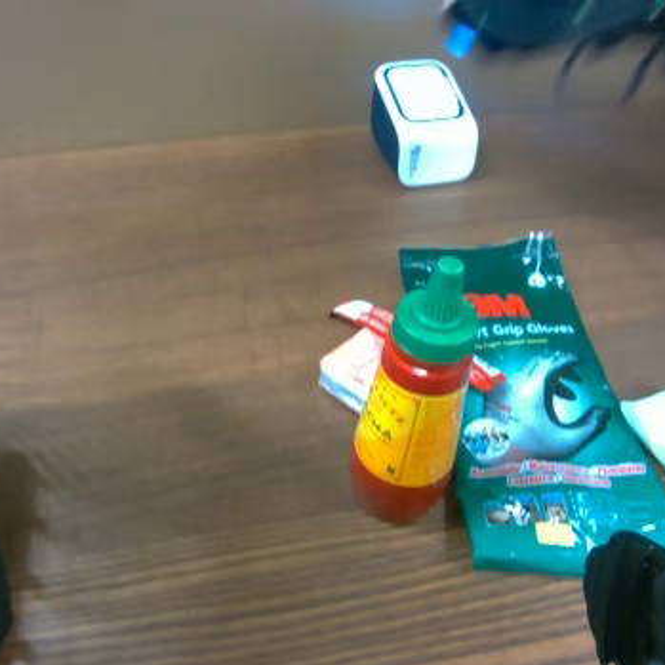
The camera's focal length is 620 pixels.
Prompt: Which side of the photo, top or bottom, should a crop start from so that the sauce bottle at (408, 427) disappears before the green lid?
Response: bottom

Prompt: Where would you grab the green lid, its left or right side, to pull it in toward the middle of the image?
Response: left

Prompt: Pulling the green lid toward the side edge of the photo it's farthest from: right or left?
Response: left

